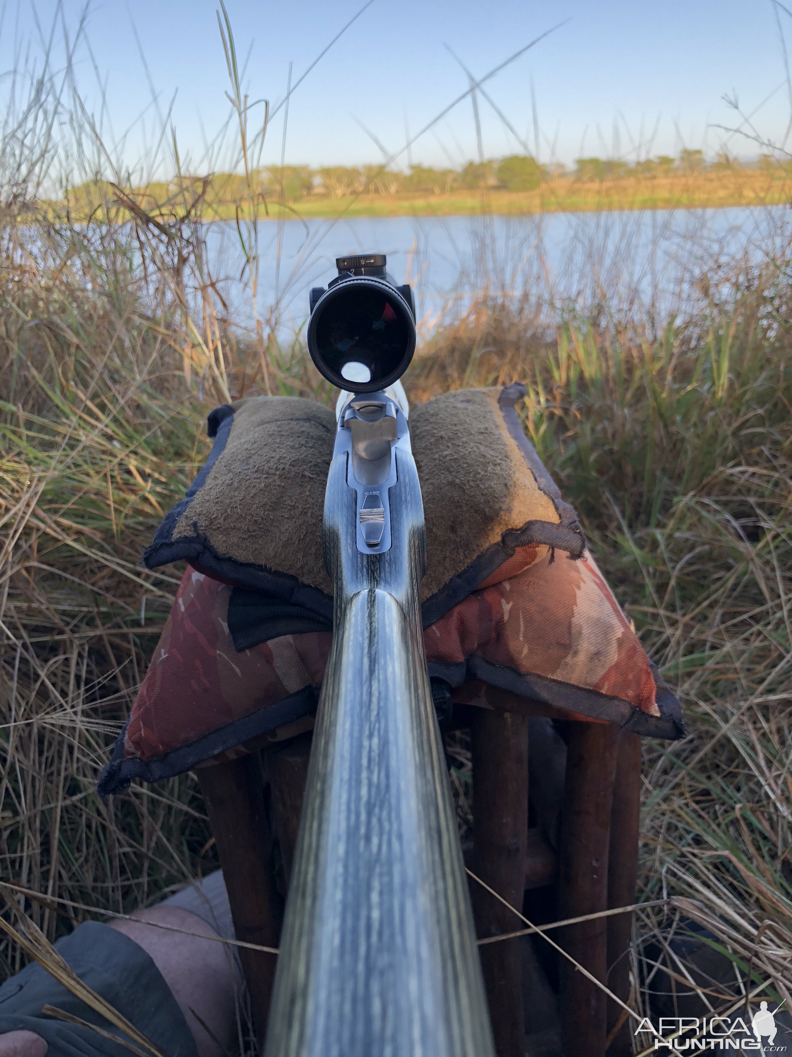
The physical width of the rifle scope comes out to 1.9 inches.
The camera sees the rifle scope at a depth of 15.8 inches.
